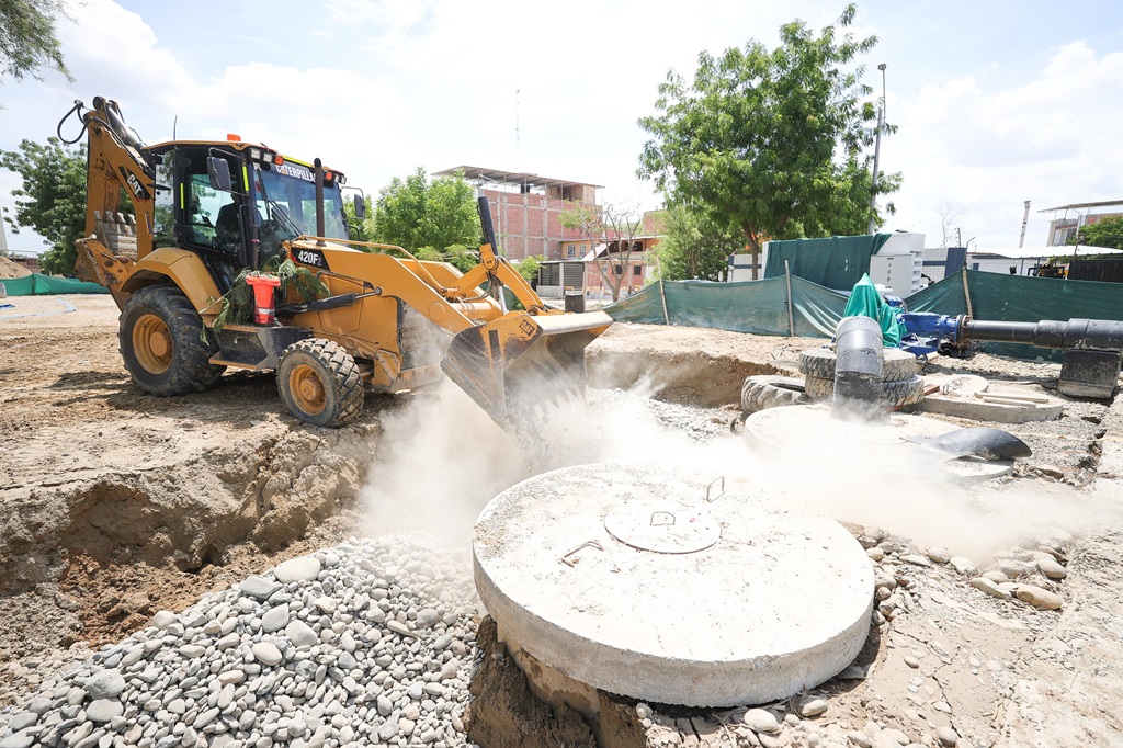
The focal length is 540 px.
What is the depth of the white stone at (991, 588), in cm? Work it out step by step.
Endpoints: (972, 578), (1012, 598)
True size ≈ 23.6 cm
Size in the image = √((1012 − 972)² + (598 − 578)²) = 45 px
Distance = focal length × true size / size in the image = 540 × 23.6 / 45 = 283.2 cm
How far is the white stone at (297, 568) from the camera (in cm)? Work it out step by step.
Endpoints: (273, 573), (321, 566)
True size ≈ 33.9 cm
Size in the image = √((321 − 273)² + (573 − 566)²) = 49 px
Distance = focal length × true size / size in the image = 540 × 33.9 / 49 = 373.6 cm
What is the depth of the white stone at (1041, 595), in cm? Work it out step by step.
Endpoints: (1014, 589), (1062, 606)
True size ≈ 25.9 cm
Size in the image = √((1062 − 1014)² + (606 − 589)²) = 51 px
Distance = focal length × true size / size in the image = 540 × 25.9 / 51 = 274.2 cm
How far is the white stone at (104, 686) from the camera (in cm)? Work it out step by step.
Endpoints: (84, 684), (125, 684)
True size ≈ 22.6 cm
Size in the image = 125 − 84 = 41 px
Distance = focal length × true size / size in the image = 540 × 22.6 / 41 = 297.7 cm
